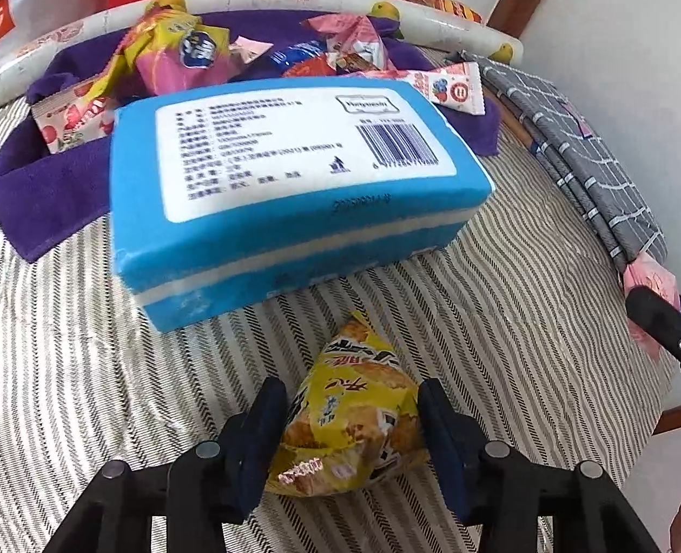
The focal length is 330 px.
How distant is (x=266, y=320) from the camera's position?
14.0 cm

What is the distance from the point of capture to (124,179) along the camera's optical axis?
0.091 metres

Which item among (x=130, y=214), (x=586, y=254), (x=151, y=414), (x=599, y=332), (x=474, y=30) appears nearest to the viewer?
(x=130, y=214)

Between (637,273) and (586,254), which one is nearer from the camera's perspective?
(637,273)

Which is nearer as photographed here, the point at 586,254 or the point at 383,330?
the point at 383,330

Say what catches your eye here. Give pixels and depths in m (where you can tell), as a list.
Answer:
- yellow snack packet (352,424): 0.091 m
- blue tissue pack (282,186): 0.103 m
- purple towel (49,186)

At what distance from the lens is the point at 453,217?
0.150m

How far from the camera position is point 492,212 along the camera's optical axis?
0.719ft

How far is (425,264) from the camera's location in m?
0.178

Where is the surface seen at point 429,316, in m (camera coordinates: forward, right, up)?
(0.161, 0.044, -0.020)

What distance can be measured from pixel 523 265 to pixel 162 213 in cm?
20.7

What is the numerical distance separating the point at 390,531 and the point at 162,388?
111mm

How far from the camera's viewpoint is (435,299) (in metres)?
0.167

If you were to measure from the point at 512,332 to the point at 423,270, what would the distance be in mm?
64

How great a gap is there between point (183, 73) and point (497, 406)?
241 mm

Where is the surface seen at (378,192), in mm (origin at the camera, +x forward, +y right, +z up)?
(115, 13, 30)

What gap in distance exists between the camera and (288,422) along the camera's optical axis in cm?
10.2

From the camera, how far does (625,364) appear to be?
0.615 ft
